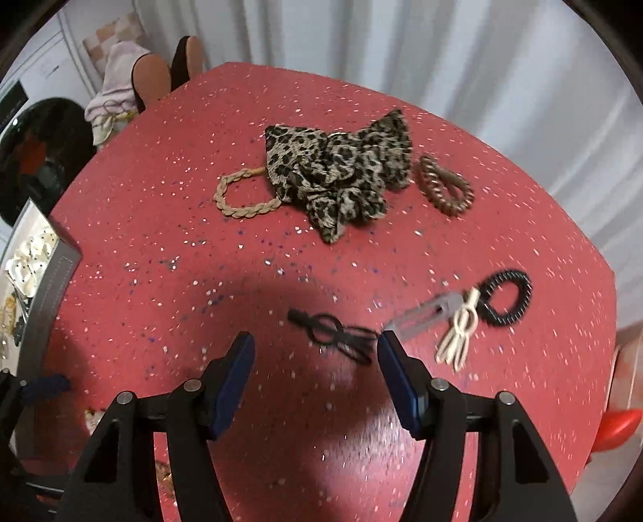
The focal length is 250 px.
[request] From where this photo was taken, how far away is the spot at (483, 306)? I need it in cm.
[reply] roughly 13.9 centimetres
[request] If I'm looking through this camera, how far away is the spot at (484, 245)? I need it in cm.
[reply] roughly 16.6 centimetres
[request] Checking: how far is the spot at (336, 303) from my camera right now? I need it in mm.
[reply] roughly 148 millimetres
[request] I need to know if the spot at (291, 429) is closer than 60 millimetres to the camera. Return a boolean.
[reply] false
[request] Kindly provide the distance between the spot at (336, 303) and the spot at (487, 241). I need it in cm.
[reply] roughly 13.9 centimetres
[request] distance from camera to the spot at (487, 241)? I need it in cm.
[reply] roughly 16.8 centimetres
